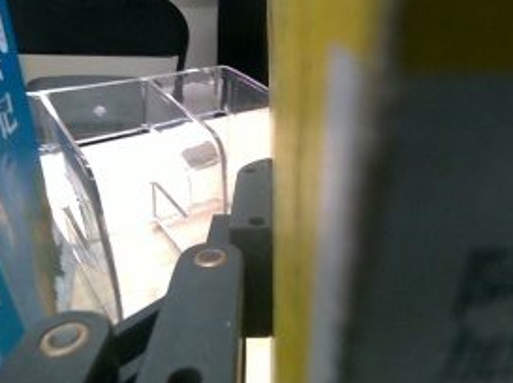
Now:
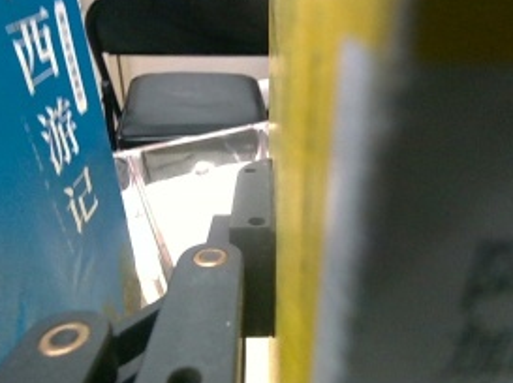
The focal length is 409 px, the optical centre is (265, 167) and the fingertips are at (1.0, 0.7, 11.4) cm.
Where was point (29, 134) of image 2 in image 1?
out of view
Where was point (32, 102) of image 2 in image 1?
out of view
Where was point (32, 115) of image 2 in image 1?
out of view
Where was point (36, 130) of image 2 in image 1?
out of view
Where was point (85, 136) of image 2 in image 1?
[7, 69]
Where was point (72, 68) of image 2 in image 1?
out of view
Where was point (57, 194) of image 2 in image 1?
out of view
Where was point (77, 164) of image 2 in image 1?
[2, 87]
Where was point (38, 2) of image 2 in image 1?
out of view
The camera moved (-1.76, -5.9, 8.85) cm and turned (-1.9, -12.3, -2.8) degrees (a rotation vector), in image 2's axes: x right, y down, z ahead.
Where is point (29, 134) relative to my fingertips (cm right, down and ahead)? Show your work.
Same point in image 1: out of view, so can't triangulate
Depth ~ 13.5 cm
Right of the camera = (x - centre x) * depth / focal length = (29 - 265) * 13.5 / 409 = -7.8 cm
Down from the camera = (y - centre y) * depth / focal length = (134 - 167) * 13.5 / 409 = -1.1 cm
Offset = (right, down, depth) - fingertips = (-7.8, -1.1, 13.5) - (1.0, 0.7, 11.4) = (-8.8, -1.8, 2.1) cm
Is that point where the fingertips would close? no
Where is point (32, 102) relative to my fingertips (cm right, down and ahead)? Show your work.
Same point in image 1: out of view, so can't triangulate
Depth ~ 13.9 cm
Right of the camera = (x - centre x) * depth / focal length = (32 - 265) * 13.9 / 409 = -7.9 cm
Down from the camera = (y - centre y) * depth / focal length = (102 - 167) * 13.9 / 409 = -2.2 cm
Offset = (right, down, depth) - fingertips = (-7.9, -2.2, 13.9) - (1.0, 0.7, 11.4) = (-8.9, -2.9, 2.5) cm
Is that point where the fingertips would close? no
